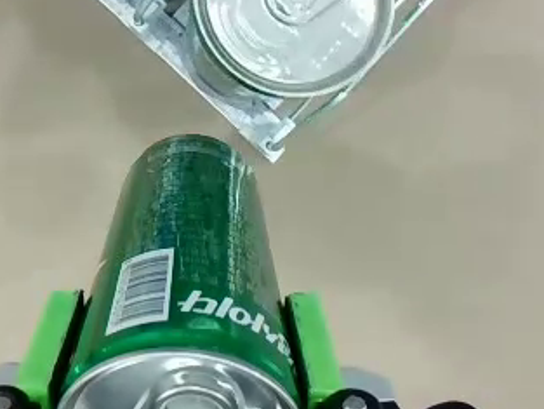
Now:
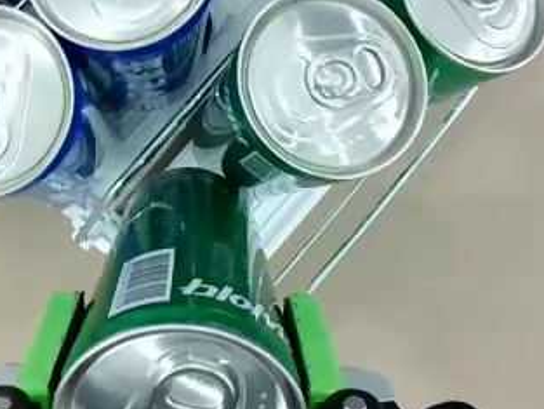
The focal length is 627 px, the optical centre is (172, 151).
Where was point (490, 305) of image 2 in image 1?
[526, 134]
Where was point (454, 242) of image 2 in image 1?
[492, 66]
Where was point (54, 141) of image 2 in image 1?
out of view
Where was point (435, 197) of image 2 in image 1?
[473, 20]
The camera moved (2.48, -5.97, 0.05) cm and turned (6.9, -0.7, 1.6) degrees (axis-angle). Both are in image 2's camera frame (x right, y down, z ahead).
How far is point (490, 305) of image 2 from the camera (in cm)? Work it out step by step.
Match in image 1: (526, 134)
Lens distortion: too large to triangulate
Estimated depth ≈ 29.5 cm
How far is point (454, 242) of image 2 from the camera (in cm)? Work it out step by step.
Match in image 1: (492, 66)
Lens distortion: too large to triangulate
Estimated depth ≈ 29.7 cm
